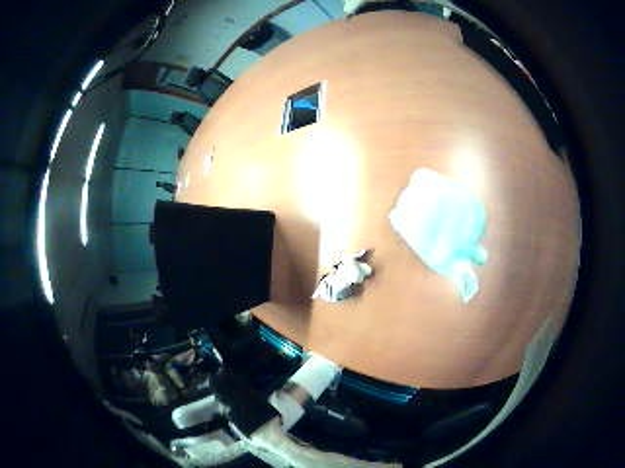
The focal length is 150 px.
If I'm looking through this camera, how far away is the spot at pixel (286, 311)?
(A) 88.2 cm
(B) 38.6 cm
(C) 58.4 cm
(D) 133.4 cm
(B)
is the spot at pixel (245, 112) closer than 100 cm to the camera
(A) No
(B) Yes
(B)
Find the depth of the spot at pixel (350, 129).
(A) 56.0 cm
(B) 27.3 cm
(B)
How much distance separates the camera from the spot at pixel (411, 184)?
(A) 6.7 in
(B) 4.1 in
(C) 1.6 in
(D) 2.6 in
(A)
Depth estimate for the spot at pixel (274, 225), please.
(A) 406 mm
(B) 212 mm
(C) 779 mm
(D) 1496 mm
(A)
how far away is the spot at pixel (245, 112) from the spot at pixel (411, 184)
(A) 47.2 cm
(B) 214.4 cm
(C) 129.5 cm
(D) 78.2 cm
(D)
